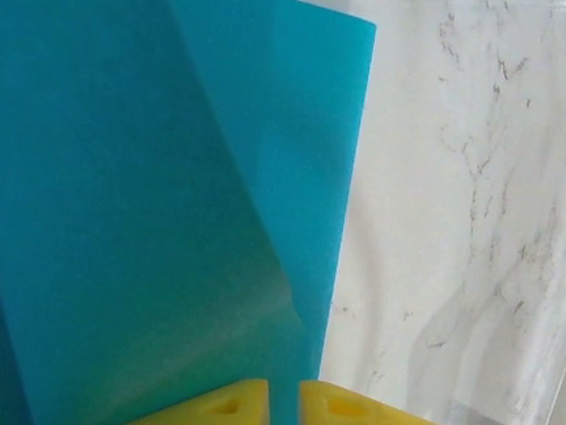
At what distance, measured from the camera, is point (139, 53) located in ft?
0.195

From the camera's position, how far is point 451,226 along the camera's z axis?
0.158m

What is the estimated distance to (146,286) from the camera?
68mm

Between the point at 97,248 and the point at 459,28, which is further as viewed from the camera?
the point at 459,28

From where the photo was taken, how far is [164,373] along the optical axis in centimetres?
7.4

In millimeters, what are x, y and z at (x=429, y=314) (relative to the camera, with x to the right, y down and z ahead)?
(47, 33, 163)

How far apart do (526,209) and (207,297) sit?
0.642 feet

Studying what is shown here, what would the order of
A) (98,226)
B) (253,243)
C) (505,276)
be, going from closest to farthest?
(98,226), (253,243), (505,276)

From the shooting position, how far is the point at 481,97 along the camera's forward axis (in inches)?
6.00

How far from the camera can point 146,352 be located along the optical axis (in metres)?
0.070

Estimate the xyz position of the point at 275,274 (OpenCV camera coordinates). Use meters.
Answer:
(-0.001, 0.011, 0.090)

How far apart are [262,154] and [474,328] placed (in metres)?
0.168

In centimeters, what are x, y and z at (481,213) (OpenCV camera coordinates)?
(6.9, 0.0, 17.9)

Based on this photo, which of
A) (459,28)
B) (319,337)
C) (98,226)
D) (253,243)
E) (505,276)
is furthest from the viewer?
(505,276)

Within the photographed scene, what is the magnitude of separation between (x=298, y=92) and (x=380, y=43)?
0.029 meters

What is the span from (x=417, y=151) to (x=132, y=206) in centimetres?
8.2

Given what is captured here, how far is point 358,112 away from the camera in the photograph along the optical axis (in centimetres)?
9.8

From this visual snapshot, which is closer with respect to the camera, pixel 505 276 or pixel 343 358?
pixel 343 358

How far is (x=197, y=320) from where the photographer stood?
77 millimetres

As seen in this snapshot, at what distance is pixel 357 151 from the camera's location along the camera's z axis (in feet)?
0.342

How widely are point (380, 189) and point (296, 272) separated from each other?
33 millimetres

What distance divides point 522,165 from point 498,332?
0.298 feet

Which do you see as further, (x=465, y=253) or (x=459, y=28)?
(x=465, y=253)
